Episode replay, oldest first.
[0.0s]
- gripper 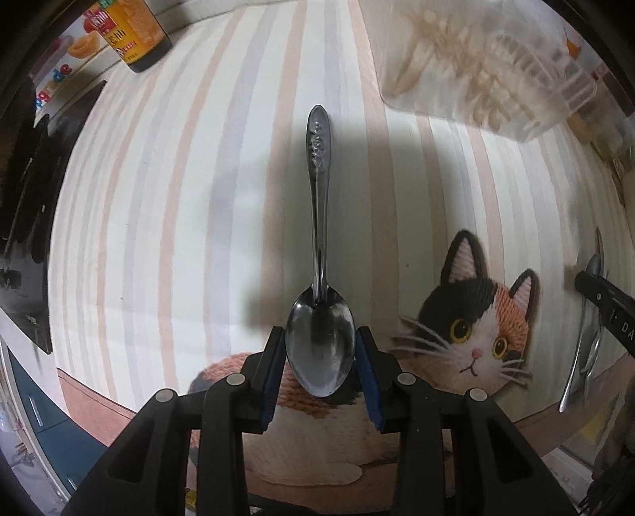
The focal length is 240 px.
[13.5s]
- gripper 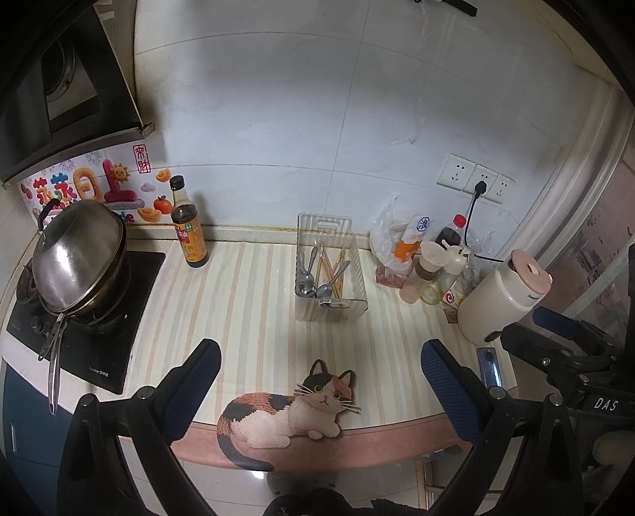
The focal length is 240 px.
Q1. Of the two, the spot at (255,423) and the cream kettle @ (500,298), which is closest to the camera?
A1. the spot at (255,423)

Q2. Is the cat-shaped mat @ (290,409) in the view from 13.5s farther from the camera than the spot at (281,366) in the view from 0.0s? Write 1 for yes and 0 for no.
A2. 1

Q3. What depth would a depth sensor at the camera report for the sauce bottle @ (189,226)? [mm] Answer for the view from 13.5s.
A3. 475 mm

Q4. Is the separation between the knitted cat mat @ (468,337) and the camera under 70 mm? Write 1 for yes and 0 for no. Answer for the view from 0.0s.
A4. 0

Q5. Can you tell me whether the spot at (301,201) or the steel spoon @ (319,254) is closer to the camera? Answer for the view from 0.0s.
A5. the steel spoon @ (319,254)

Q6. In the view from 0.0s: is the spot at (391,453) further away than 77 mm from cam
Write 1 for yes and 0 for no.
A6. 1

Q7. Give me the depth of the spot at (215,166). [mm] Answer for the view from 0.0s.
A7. 147 mm

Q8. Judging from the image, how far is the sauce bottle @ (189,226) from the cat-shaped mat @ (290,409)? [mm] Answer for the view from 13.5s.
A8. 432 mm

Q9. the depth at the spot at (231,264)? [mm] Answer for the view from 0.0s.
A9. 141 mm

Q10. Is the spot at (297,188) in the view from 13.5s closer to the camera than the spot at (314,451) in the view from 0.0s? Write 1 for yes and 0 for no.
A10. 0

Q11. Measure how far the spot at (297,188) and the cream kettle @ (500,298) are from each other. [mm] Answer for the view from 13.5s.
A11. 537 mm

